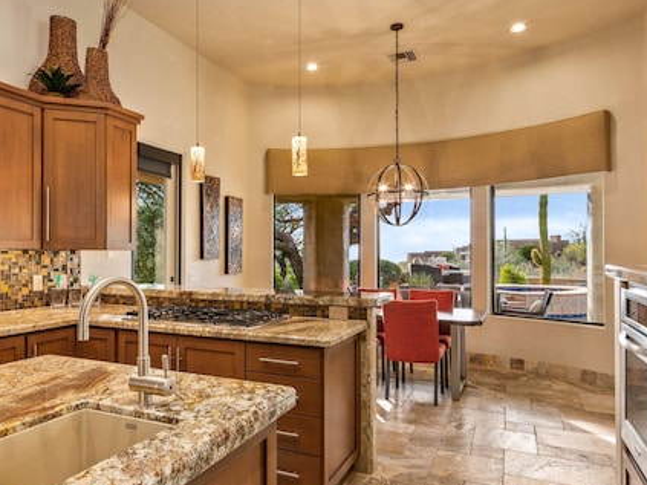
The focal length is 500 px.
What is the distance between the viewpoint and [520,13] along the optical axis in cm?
488

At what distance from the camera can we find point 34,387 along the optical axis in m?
1.35

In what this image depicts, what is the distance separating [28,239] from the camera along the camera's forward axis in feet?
9.98

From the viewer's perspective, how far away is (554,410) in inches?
173

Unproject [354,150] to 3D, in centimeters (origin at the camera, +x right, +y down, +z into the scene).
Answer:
(36, -116, 648)

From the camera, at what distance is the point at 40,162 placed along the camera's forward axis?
3.13m

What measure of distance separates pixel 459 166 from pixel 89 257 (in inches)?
168

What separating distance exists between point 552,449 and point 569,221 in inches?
119

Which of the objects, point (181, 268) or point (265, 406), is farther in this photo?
point (181, 268)

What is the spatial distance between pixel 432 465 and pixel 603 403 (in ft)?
7.61

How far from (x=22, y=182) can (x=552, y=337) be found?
17.2ft

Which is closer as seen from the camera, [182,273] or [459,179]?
[182,273]

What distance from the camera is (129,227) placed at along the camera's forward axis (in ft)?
12.2

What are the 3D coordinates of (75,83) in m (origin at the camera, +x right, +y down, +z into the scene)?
(-1.75, -1.12, 3.39)

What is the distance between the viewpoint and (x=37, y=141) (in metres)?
3.11

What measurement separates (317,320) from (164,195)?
8.75 ft

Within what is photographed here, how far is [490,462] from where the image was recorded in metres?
3.25

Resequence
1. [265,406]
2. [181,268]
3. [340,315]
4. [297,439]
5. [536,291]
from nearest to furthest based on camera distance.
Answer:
[265,406]
[297,439]
[340,315]
[181,268]
[536,291]

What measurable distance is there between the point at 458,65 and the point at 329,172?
6.27ft

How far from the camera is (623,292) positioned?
234 centimetres

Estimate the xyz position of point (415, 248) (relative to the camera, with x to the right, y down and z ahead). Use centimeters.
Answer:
(114, 9, 653)

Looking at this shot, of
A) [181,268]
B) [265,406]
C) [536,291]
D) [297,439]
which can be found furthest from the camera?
[536,291]

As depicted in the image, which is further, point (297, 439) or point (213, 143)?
point (213, 143)
